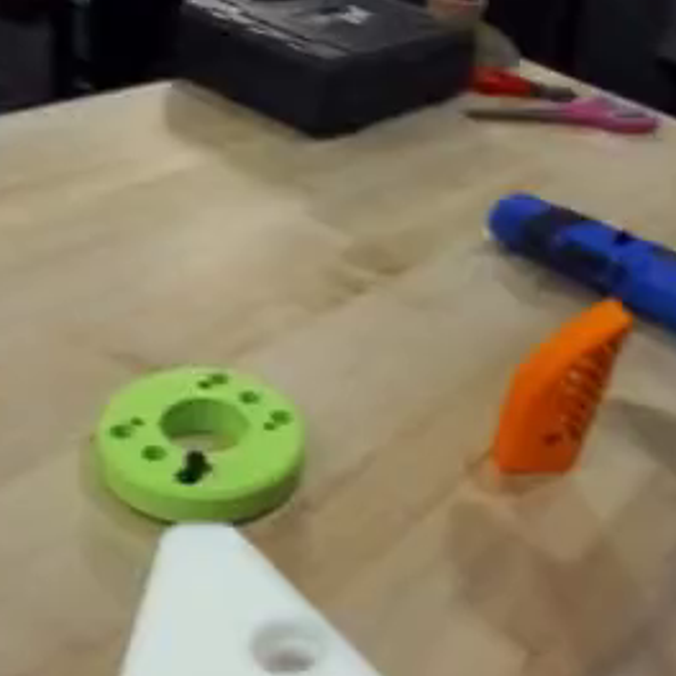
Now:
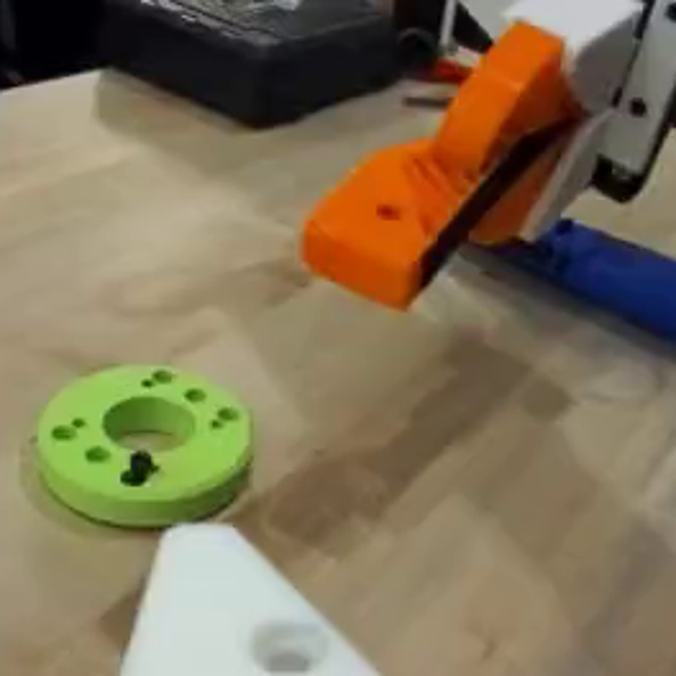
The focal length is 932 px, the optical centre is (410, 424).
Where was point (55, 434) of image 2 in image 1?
[113, 432]
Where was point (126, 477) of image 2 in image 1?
[180, 476]
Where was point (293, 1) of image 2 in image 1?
[359, 14]
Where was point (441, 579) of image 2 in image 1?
[486, 586]
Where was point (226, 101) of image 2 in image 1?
[290, 111]
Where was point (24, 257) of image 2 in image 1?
[90, 260]
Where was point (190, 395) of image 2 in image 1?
[245, 397]
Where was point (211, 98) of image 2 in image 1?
[273, 108]
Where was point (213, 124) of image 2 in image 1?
[275, 133]
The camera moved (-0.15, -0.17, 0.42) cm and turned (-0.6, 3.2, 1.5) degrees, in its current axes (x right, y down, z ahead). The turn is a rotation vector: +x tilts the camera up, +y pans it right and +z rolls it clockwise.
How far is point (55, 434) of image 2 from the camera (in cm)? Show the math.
Same point in image 1: (113, 432)
Lens distortion: small
Without the rotation = (113, 432) rotated by (0.6, -3.2, -1.5) degrees = (55, 431)
Shift in y = 431 - 434 = -3 px, too small to triangulate
Depth: about 38.1 cm
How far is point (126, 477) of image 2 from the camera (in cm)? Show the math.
Same point in image 1: (180, 476)
Lens distortion: small
Without the rotation = (180, 476) rotated by (0.6, -3.2, -1.5) degrees = (125, 474)
Shift in y = 474 - 477 = -3 px, too small to triangulate
Depth: about 36.4 cm
